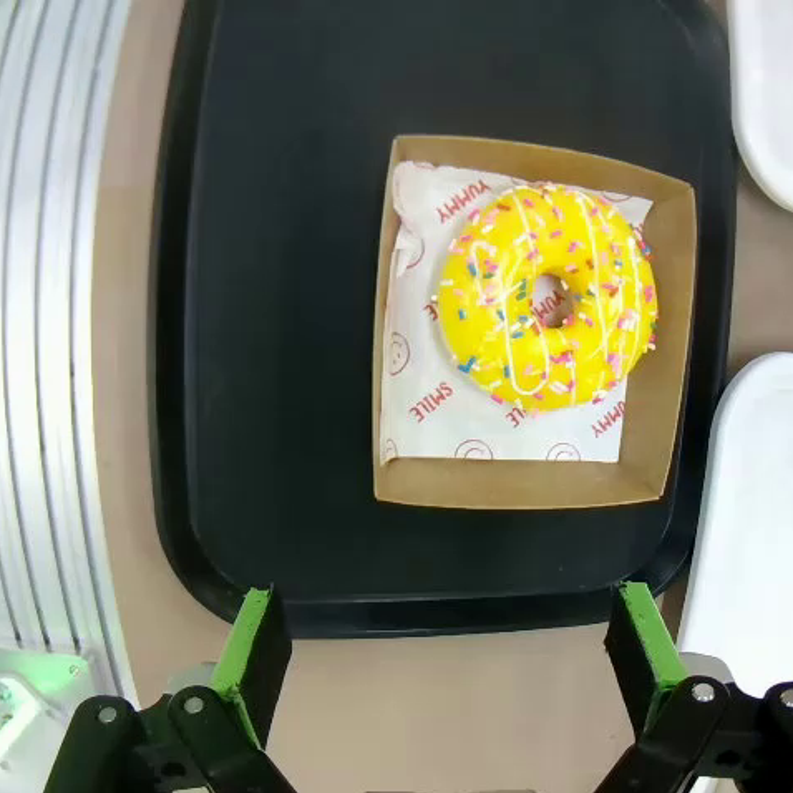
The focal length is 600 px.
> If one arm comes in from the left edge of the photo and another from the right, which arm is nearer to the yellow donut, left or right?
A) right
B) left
A
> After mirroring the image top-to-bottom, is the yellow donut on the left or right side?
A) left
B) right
B
